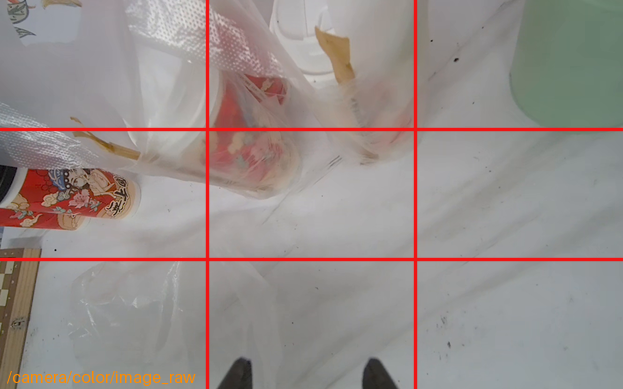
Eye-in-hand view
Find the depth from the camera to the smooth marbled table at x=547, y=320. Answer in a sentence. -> The camera is 24.8cm from the smooth marbled table at x=547, y=320.
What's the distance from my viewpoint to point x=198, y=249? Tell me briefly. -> Approximately 41.1cm.
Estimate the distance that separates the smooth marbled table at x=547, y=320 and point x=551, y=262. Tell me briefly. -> Somewhere around 4.2cm.
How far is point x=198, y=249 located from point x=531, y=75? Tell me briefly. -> About 39.1cm, straight-line.
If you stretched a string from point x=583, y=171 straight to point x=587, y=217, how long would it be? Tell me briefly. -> About 3.5cm apart.
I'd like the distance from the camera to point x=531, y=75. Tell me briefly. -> 25.0cm or so.
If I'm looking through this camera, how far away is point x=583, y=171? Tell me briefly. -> Around 25.9cm.
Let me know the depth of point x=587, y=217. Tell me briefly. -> Depth: 25.2cm.
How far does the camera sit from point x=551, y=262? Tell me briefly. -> 25.5cm.
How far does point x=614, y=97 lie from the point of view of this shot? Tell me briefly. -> Approximately 22.6cm.
